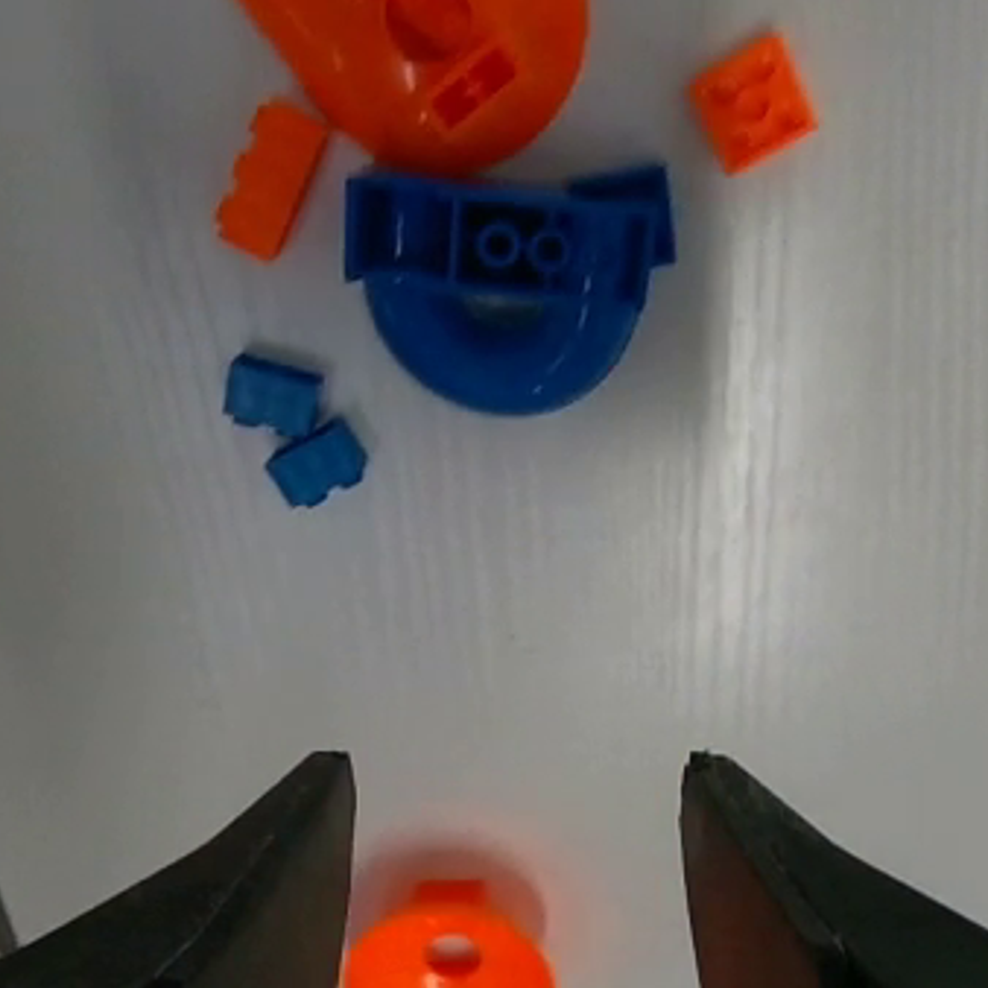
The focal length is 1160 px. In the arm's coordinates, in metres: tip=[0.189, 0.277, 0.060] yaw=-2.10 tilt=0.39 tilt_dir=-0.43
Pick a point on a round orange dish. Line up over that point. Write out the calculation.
Round orange dish: pixel (428, 16)
Spot straight below the gripper: (533, 538)
Gap right in the picture: about -0.015 m
Gap up in the picture: about 0.090 m
Picture right, in the arm's axes = (cos(yaw), sin(yaw)) = (cos(-2.10), sin(-2.10)) = (-0.505, -0.863)
Picture up, in the arm's axes = (-sin(yaw), cos(yaw)) = (0.863, -0.505)
Move = gap right * picture right + gap up * picture up = -0.015 * (-0.505, -0.863) + 0.090 * (0.863, -0.505) = (0.085, -0.033) m
New position = tip + move = (0.189, 0.277) + (0.085, -0.033) = (0.274, 0.244) m
Length of the move = sqrt(0.085^2 + (-0.033)^2) = 0.091 m
Lined up to begin with (within 0.02 m)? 0.091 >= 0.02, so no
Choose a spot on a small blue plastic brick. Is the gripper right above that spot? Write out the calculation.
Small blue plastic brick: pixel (311, 469)
Spot straight below the gripper: (533, 538)
Gap right in the picture: about -0.040 m
Gap up in the picture: about 0.016 m
Picture right, in the arm's axes = (cos(yaw), sin(yaw)) = (cos(-2.10), sin(-2.10)) = (-0.505, -0.863)
Picture up, in the arm's axes = (-sin(yaw), cos(yaw)) = (0.863, -0.505)
Move = gap right * picture right + gap up * picture up = -0.040 * (-0.505, -0.863) + 0.016 * (0.863, -0.505) = (0.034, 0.026) m
New position = tip + move = (0.189, 0.277) + (0.034, 0.026) = (0.223, 0.303) m
Length of the move = sqrt(0.034^2 + 0.026^2) = 0.043 m
Lined up (within 0.02 m)? 0.043 >= 0.02, so no
